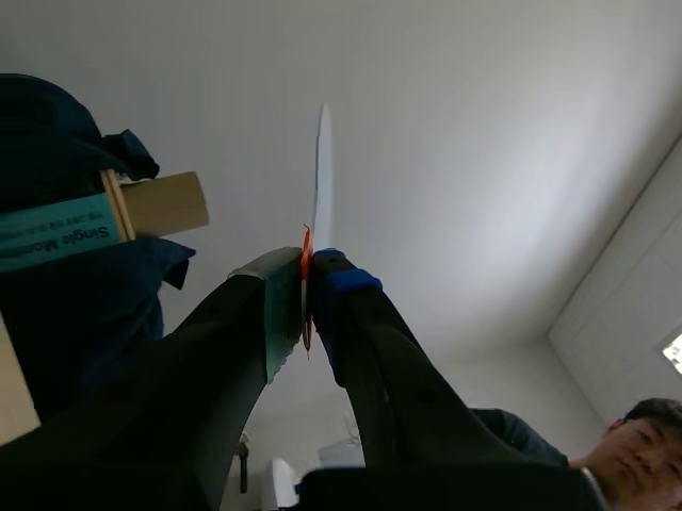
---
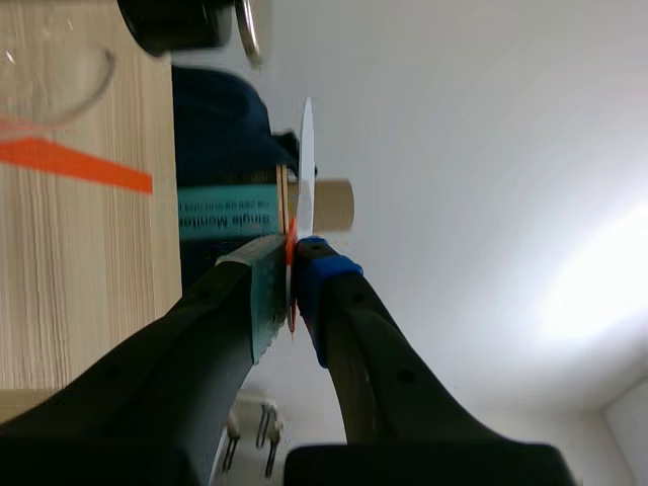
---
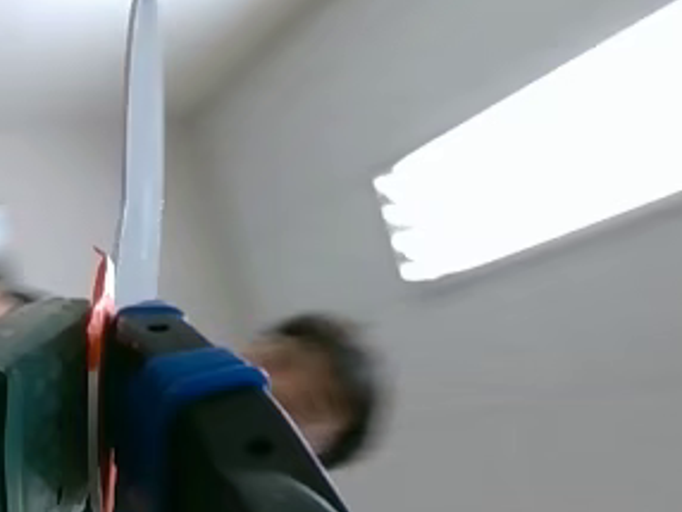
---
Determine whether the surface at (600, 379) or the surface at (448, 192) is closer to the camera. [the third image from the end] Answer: The surface at (448, 192) is the nearer one.
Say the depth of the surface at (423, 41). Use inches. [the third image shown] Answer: 74.4 in or so.
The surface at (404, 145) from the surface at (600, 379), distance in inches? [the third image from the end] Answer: About 68.5 in.
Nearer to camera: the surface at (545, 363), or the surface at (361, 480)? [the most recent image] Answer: The surface at (545, 363) is closer.
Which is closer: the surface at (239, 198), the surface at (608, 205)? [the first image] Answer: Closer: the surface at (239, 198)
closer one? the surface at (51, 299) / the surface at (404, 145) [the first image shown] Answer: The surface at (51, 299), I think.
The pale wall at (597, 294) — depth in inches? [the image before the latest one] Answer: Around 54.4 in.
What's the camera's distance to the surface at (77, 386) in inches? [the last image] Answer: Estimated at 4.4 in.
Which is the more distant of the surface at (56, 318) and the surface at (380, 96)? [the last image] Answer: I think the surface at (380, 96).
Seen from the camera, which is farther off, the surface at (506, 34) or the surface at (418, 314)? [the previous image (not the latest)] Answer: The surface at (418, 314), by depth.
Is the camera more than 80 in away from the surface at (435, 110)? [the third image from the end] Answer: No
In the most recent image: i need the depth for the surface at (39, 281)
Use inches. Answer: Around 91.0 in.
